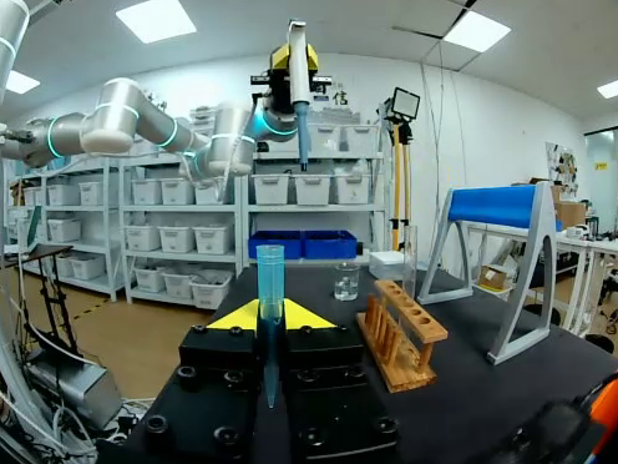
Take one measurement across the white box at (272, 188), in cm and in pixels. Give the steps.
True size ~ 26.0 cm
Edges: (254, 188), (288, 188)
Size in the image = 288 - 254 = 34 px
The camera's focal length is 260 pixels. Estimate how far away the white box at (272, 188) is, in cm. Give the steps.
Distance from the camera = focal length * true size / size in the image = 260 * 26.0 / 34 = 198.8 cm
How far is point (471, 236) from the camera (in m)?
2.410
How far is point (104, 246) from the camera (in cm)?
249.3
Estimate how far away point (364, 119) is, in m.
2.511
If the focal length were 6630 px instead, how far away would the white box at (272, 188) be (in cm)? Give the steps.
Distance from the camera = focal length * true size / size in the image = 6630 * 26.0 / 34 = 5070.0 cm
